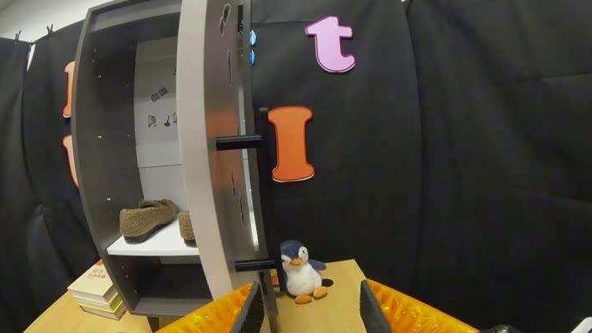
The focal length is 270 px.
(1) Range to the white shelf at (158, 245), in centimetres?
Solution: Maybe 50.2 cm.
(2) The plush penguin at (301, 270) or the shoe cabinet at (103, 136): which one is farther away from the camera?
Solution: Probably the plush penguin.
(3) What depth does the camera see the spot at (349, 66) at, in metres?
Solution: Close to 1.014 m.
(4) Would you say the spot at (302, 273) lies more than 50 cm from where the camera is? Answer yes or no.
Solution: Yes
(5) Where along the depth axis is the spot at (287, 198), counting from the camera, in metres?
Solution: 1.065 m or so.
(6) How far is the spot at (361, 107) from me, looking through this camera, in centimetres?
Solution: It's 103.8 cm away.
